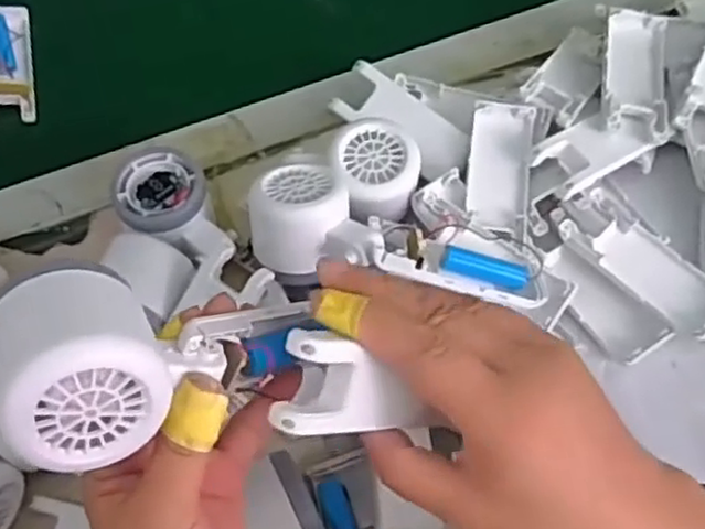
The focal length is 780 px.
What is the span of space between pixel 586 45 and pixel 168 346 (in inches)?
15.78

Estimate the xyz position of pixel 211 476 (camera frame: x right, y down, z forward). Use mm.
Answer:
(-62, 93, 331)

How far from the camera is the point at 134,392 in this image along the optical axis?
256 millimetres

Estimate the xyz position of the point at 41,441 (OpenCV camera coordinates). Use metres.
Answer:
(-0.103, 0.058, 0.246)

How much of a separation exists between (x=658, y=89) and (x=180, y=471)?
1.343 ft

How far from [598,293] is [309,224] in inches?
7.45

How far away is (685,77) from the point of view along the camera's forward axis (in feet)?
1.774

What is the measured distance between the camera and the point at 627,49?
0.549 meters

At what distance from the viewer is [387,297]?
290mm

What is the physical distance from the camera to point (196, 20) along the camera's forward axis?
26.16 inches

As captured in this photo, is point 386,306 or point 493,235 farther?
point 493,235

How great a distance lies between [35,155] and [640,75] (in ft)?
1.420

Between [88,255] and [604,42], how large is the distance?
1.224ft

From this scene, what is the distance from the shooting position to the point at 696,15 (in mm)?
573

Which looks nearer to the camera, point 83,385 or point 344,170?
point 83,385

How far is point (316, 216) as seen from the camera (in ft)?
1.468

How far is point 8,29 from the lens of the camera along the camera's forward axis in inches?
22.48

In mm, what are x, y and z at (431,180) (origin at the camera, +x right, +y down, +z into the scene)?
(49, -53, 520)

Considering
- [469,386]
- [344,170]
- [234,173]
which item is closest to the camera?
[469,386]

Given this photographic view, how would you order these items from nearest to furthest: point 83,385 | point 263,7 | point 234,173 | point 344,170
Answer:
point 83,385 < point 344,170 < point 234,173 < point 263,7

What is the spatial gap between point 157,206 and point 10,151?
189mm

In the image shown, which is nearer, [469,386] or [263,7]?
[469,386]

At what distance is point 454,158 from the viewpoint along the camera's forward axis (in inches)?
20.49
